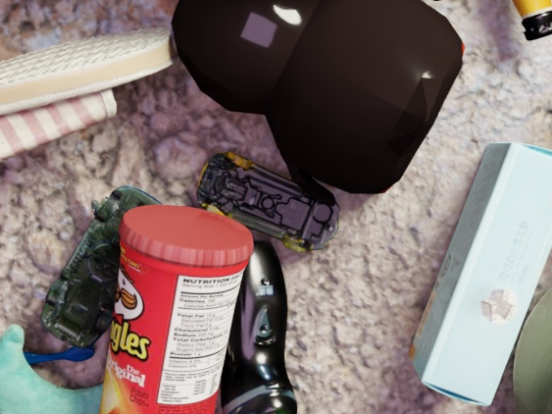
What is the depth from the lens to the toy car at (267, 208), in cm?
64.2
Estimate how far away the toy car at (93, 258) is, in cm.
64.3
